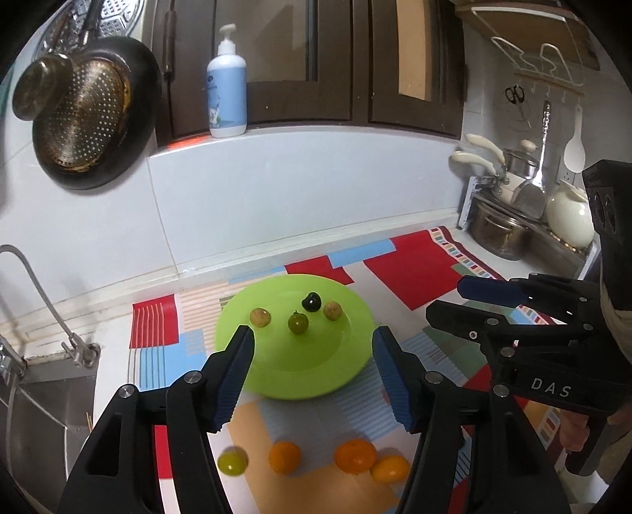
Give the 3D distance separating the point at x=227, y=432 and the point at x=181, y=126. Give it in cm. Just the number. 44.3
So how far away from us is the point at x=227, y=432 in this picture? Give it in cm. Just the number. 21.3
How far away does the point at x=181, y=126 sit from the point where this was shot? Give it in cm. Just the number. 30.7
